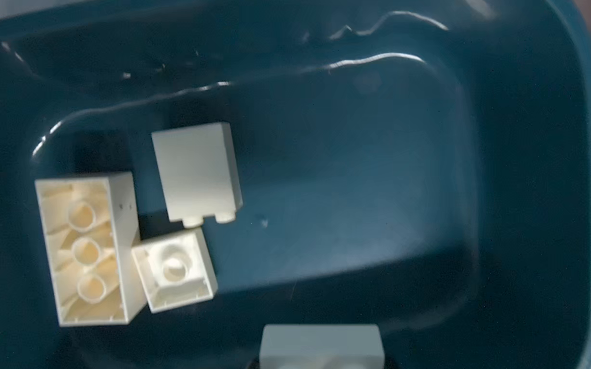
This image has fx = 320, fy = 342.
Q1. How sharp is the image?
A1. Slightly blurry and soft

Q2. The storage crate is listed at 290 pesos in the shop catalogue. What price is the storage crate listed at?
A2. 290 pesos

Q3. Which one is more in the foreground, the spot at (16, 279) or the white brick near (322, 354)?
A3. the white brick near (322, 354)

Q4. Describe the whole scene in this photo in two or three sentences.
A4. Several white toy building bricks are seen in and over a dark teal-blue plastic container with rounded corners. Three of them are grouped on the left side, two with their hollow undersides showing, and another white block sits at the bottom edge of the photo. Much of the container's floor is empty.

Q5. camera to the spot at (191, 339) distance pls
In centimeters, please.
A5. 18.6 cm

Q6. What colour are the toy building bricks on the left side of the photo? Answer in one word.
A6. White

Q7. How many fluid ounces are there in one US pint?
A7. There are 16 US fluid ounces in one US pint.

